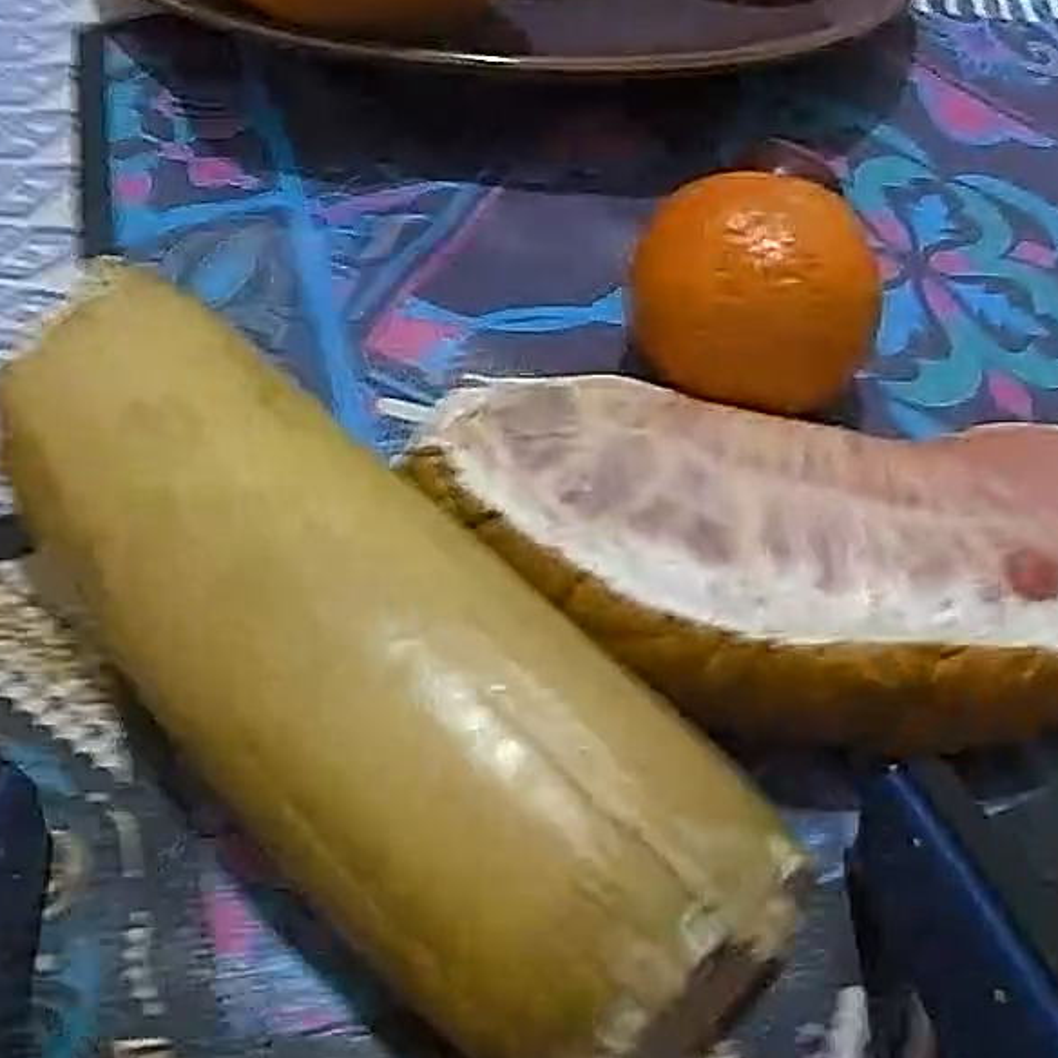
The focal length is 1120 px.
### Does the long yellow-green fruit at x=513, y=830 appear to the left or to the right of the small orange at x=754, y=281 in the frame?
left

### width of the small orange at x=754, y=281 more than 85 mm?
No

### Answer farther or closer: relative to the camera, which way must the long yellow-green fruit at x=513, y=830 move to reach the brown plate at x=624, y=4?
farther

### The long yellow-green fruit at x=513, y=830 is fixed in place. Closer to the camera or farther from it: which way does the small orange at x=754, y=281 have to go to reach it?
closer

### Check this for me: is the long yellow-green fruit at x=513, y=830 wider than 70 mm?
No

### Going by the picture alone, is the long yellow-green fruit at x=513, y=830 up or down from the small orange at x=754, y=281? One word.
down

